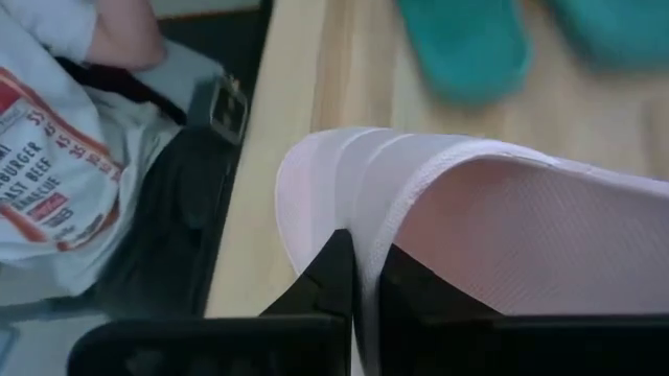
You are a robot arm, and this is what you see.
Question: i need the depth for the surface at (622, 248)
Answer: 12 cm.

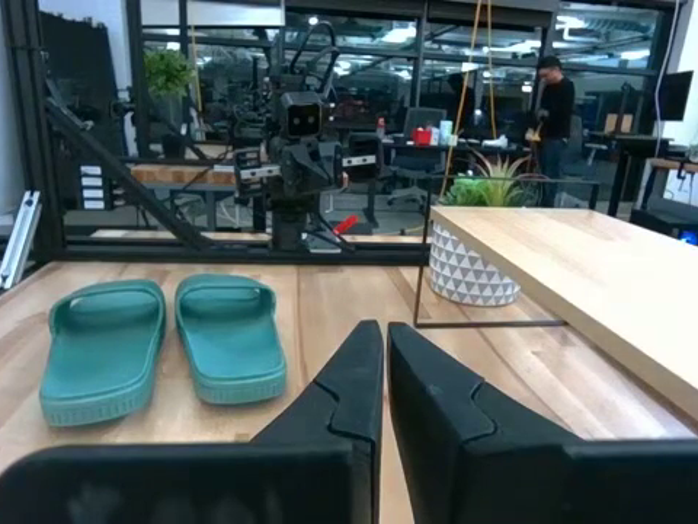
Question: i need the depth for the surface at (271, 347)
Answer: 46 cm.

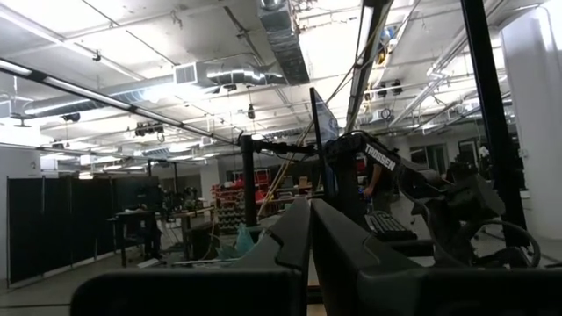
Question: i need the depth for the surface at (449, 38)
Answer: 309 cm.

